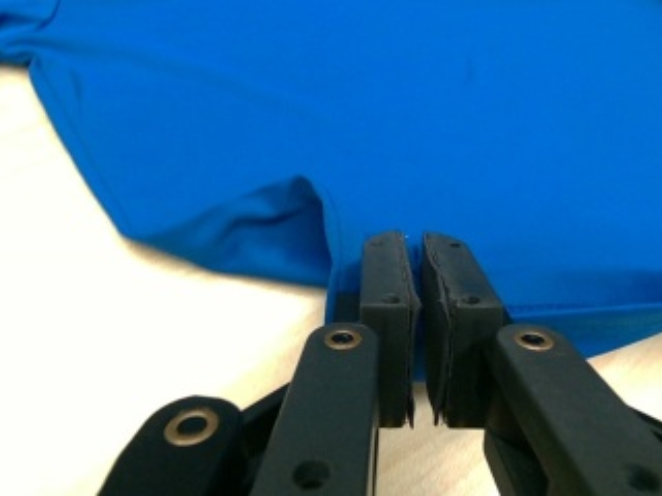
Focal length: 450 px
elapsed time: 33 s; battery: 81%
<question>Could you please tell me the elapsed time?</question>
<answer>The elapsed time is 33 seconds.</answer>
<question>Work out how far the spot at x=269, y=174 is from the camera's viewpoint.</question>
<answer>0.165 m</answer>
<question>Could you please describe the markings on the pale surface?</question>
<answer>It has a faint, light wood-like grain.</answer>
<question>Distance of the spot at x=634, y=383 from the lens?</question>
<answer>0.117 m</answer>
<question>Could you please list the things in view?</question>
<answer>Blue fabric, black gripper, pale surface</answer>
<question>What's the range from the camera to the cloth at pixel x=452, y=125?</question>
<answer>0.183 m</answer>
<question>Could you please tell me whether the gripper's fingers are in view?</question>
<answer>Yes, the gripper's fingers are in view.</answer>
